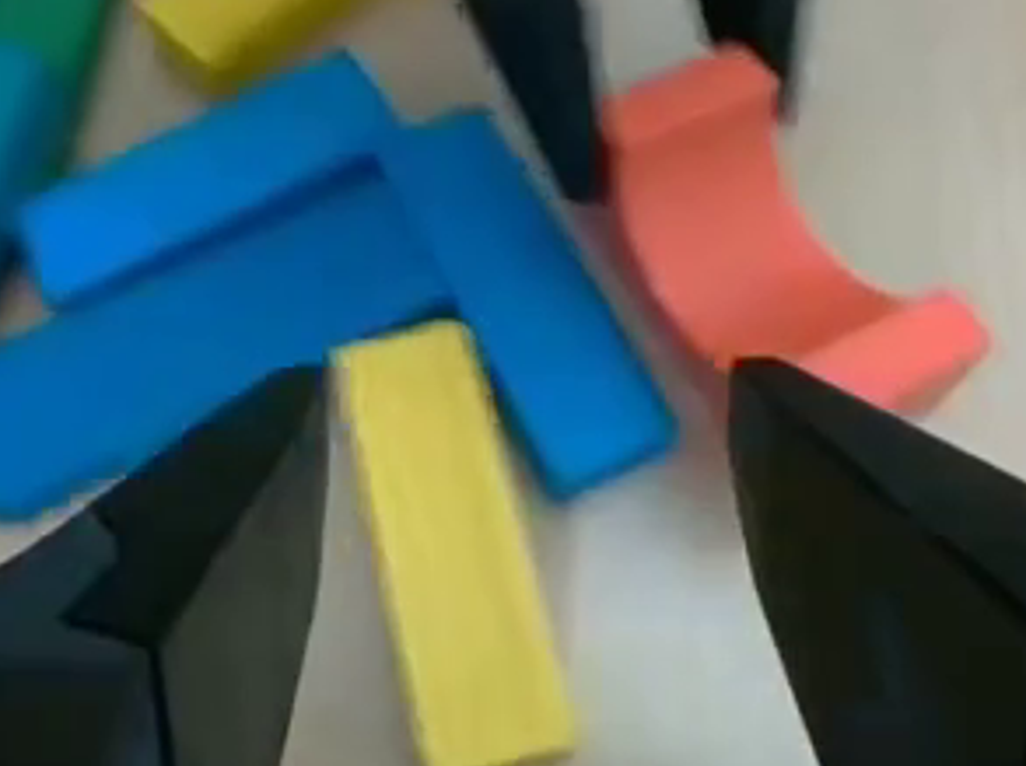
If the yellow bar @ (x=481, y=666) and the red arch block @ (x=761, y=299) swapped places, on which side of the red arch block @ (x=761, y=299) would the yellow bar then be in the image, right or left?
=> right
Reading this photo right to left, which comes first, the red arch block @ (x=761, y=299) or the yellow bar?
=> the red arch block
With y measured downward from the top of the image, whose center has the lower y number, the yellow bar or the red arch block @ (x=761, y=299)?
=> the red arch block
